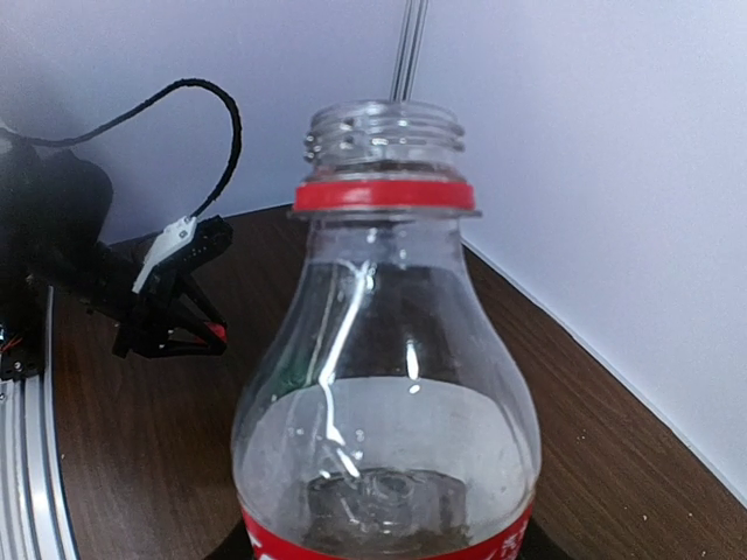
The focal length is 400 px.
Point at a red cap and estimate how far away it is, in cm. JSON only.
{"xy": [343, 195], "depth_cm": 5.7}
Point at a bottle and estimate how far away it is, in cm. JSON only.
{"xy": [388, 432], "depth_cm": 5.5}
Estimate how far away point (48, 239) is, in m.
0.212
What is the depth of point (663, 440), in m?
0.427
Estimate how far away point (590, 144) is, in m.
0.500
